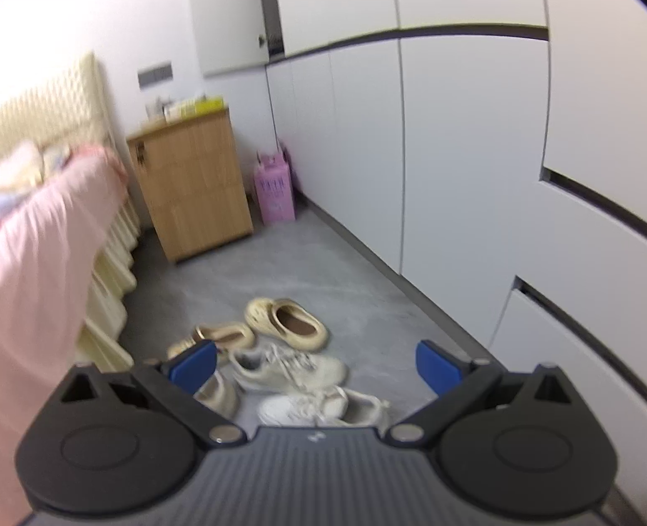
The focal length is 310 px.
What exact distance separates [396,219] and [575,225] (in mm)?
519

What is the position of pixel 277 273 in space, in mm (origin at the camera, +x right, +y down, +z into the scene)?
(-169, 38, 1128)

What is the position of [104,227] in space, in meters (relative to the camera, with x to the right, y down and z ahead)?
(-0.686, -0.117, 0.784)

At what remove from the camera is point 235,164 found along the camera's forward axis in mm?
1142

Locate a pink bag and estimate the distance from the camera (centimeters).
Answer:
[276, 194], 138.4 centimeters

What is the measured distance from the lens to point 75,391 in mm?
65

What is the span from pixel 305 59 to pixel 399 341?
1001 millimetres

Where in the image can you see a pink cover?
[42,261]

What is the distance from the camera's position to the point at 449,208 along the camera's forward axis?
2.041 ft

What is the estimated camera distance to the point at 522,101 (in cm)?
35.6

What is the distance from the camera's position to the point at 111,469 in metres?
0.040

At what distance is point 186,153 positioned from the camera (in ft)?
3.352

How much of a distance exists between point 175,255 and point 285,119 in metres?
0.791

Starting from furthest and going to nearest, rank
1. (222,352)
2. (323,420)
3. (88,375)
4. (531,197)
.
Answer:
(222,352) > (323,420) > (531,197) > (88,375)

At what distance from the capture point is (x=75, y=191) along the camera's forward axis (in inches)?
25.61

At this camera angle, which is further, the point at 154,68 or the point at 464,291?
the point at 154,68

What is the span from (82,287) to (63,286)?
0.258 feet

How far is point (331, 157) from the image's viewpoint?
106.3 cm

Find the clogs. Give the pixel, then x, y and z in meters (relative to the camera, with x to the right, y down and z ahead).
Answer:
[288,323], at (-0.098, 0.171, 0.853)

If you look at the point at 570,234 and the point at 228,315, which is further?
the point at 228,315
